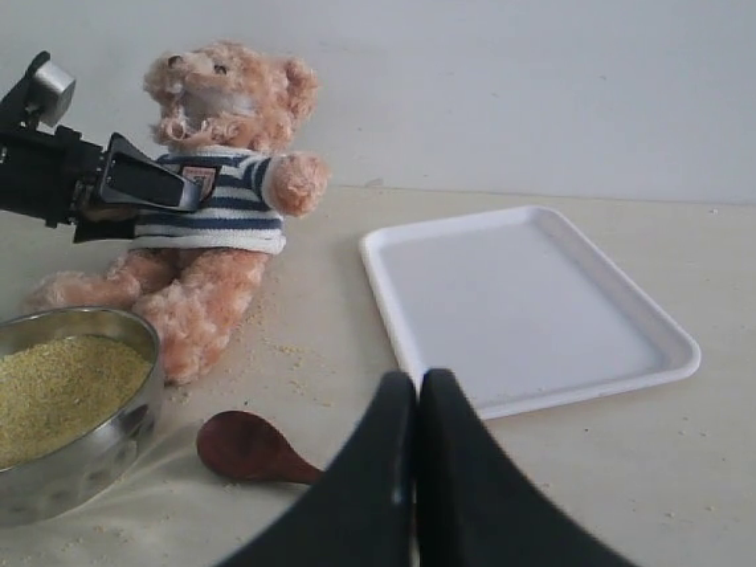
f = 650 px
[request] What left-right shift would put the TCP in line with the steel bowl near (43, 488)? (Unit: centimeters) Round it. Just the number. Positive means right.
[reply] -18
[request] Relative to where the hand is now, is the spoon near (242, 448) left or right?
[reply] left
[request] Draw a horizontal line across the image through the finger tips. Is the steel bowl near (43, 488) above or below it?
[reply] below
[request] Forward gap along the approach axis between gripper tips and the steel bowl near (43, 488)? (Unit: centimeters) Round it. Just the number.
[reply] 15
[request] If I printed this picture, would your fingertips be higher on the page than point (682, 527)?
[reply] yes
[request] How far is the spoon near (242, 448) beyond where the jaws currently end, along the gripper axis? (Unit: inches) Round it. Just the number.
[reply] 8
